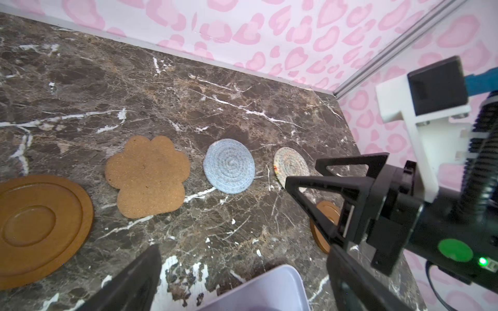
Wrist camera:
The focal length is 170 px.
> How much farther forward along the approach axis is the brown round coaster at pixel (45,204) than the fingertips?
3.9 inches
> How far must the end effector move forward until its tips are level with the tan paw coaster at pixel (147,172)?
6.7 inches
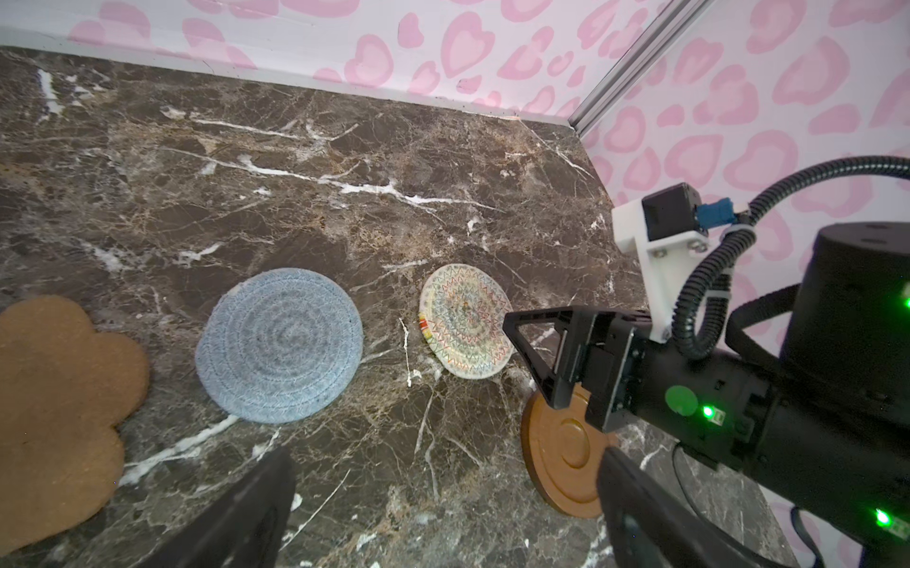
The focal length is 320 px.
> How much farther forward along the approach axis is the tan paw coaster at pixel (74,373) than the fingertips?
3.1 inches
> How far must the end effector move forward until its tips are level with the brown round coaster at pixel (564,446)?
5.5 inches
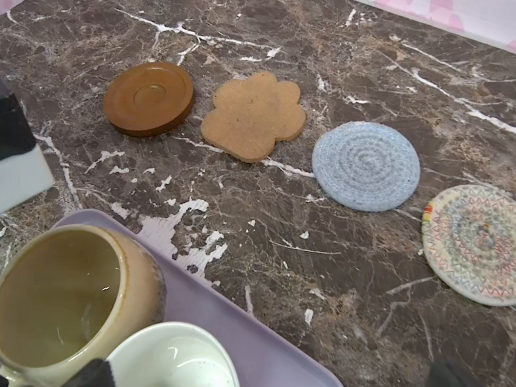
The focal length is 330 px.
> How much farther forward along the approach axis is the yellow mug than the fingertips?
5.4 inches
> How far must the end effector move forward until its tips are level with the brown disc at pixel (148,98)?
13.6 inches
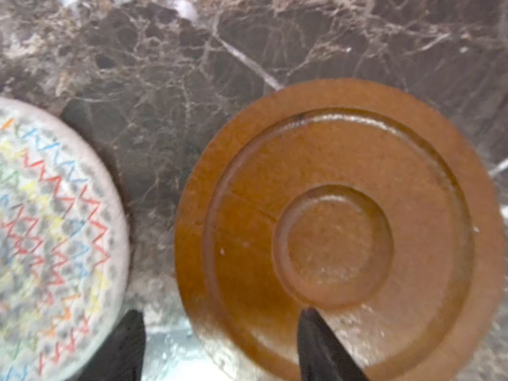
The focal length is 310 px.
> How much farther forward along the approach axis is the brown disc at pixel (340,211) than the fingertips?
1.0 inches
